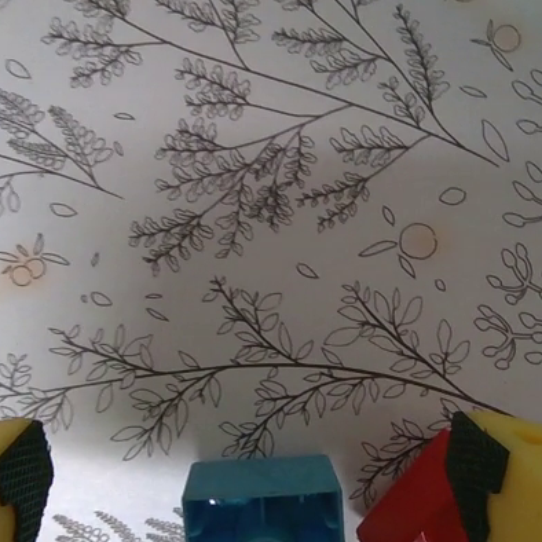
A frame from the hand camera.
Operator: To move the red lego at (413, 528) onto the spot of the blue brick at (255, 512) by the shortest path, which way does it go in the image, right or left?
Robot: left
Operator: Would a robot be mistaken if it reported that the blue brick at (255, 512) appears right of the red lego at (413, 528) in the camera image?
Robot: yes
